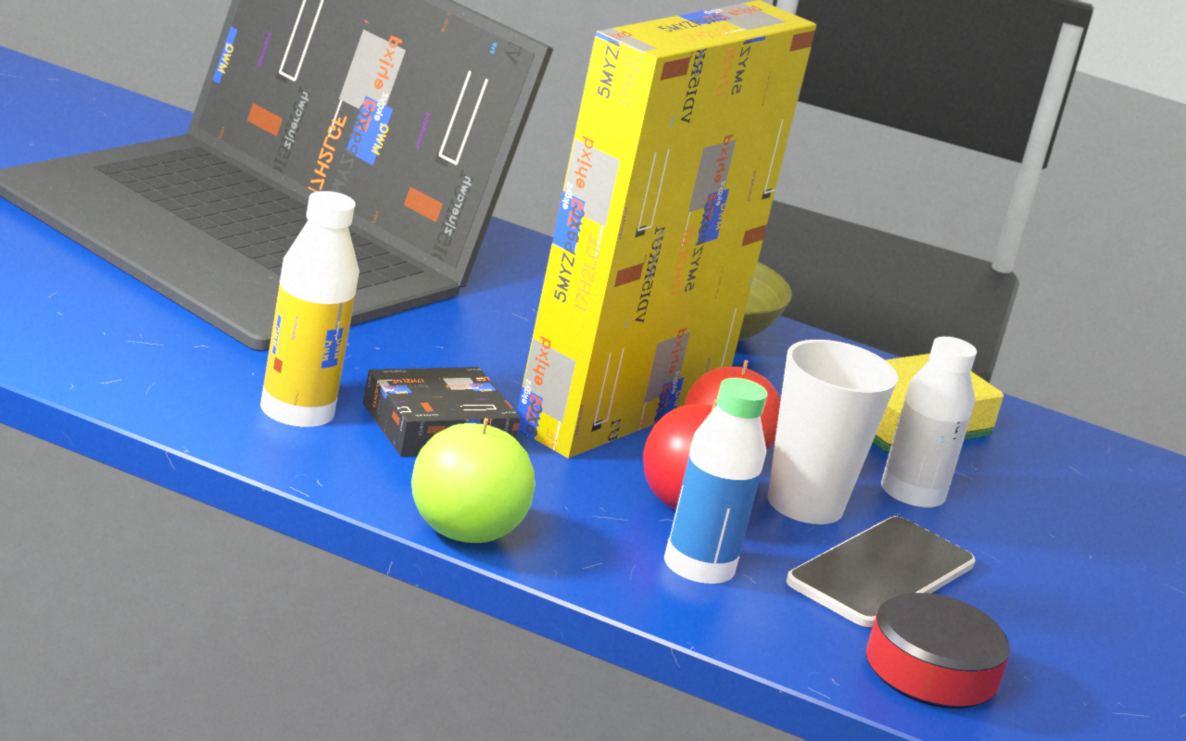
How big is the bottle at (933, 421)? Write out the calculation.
Physical size ≈ 12.3 cm
Endpoints: (910, 504), (957, 339)
Apparent size = sqrt((957 - 910)^2 + (504 - 339)^2) = 172 px
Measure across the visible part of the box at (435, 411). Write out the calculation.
Physical size ≈ 9.9 cm
Endpoints: (370, 413), (513, 410)
Apparent size = sqrt((513 - 370)^2 + (413 - 410)^2) = 143 px
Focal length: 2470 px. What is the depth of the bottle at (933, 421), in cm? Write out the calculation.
Distance from the camera = focal length * physical size / apparent size = 2470 * 12.3 / 172 = 176.6 cm
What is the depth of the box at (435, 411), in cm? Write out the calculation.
Distance from the camera = focal length * physical size / apparent size = 2470 * 9.9 / 143 = 171.0 cm
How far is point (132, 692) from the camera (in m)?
2.922
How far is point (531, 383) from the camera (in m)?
1.712
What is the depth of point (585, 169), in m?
1.639
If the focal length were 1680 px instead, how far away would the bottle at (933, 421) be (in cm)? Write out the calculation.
Distance from the camera = focal length * physical size / apparent size = 1680 * 12.3 / 172 = 120.1 cm
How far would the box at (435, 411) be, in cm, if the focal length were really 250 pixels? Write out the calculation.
Distance from the camera = focal length * physical size / apparent size = 250 * 9.9 / 143 = 17.3 cm
